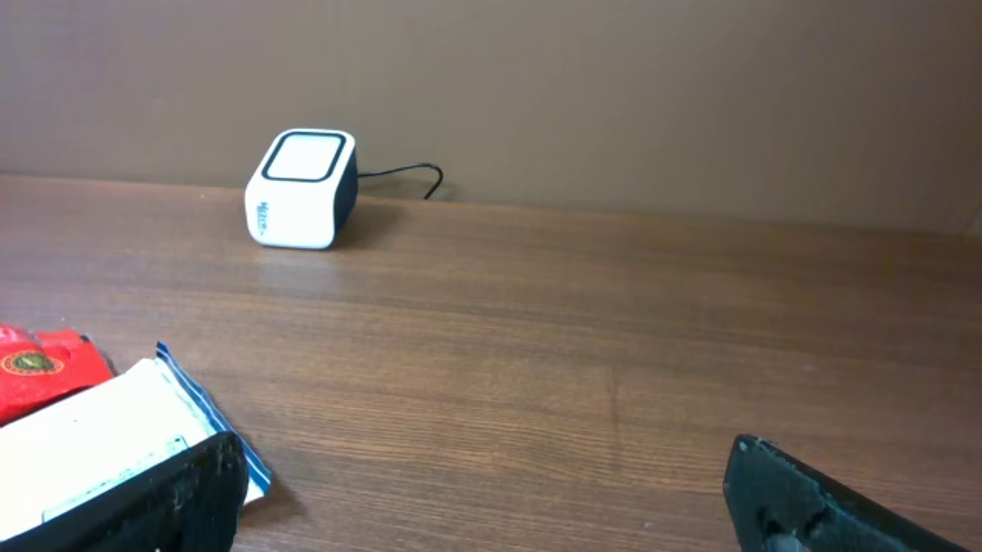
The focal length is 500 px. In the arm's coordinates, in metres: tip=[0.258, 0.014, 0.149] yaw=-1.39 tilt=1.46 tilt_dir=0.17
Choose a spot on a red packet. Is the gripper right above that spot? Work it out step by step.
Red packet: pixel (52, 365)
Where the gripper would land: below the picture
Error right in the picture ≈ -0.263 m
Error up in the picture ≈ 0.168 m
Picture right, in the arm's axes = (cos(yaw), sin(yaw)) = (cos(-1.39), sin(-1.39)) = (0.180, -0.984)
Picture up, in the arm's axes = (-sin(yaw), cos(yaw)) = (0.984, 0.180)
Move = error right × picture right + error up × picture up = -0.263 × (0.180, -0.984) + 0.168 × (0.984, 0.180) = (0.118, 0.289) m
Target = tip + move = (0.258, 0.014) + (0.118, 0.289) = (0.376, 0.303) m
Length of the move = √(0.118² + 0.289²) = 0.312 m
Lined up (within 0.02 m)? 0.312 ≥ 0.02, so no
